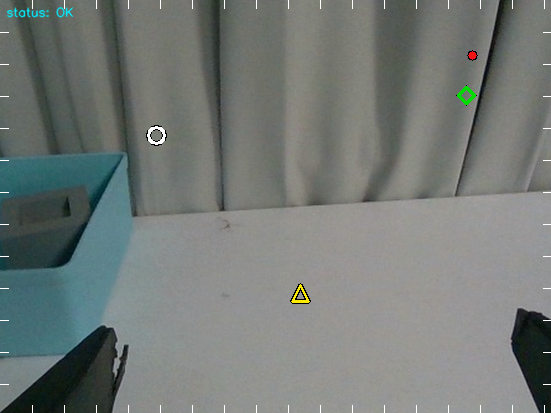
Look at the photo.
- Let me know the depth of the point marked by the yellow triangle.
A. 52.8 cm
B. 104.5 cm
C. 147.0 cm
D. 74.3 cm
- A.
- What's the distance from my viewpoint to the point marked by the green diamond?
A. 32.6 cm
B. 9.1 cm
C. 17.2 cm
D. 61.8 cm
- D.
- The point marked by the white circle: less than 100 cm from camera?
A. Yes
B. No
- A.
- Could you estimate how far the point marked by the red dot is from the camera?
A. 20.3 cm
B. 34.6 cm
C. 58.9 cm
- C.
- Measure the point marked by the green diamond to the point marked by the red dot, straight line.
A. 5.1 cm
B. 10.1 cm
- A.
